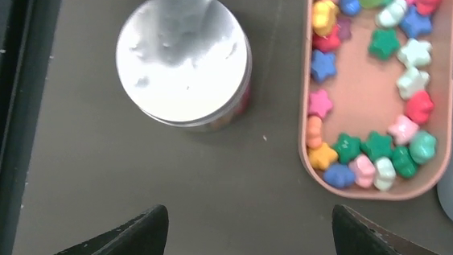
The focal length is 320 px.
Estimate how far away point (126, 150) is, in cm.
26.4
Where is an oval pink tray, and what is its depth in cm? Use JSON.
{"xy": [364, 93], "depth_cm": 25.0}
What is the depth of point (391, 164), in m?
0.24
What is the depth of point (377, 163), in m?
0.24
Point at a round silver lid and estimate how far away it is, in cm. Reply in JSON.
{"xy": [181, 47], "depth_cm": 19.3}
